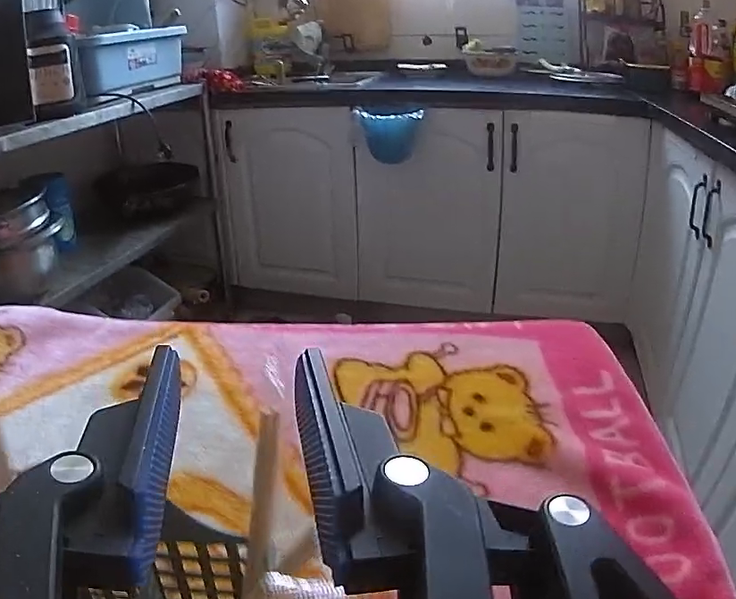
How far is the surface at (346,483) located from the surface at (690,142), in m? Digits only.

1.17

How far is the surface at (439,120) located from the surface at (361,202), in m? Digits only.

0.32

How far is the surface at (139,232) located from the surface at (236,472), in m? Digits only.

1.06

